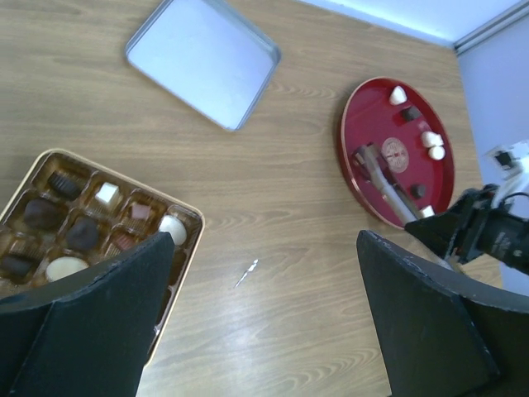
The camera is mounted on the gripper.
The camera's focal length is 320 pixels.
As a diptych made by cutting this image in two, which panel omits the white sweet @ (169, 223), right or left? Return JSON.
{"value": "right"}

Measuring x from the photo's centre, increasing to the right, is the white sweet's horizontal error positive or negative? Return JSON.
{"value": "negative"}

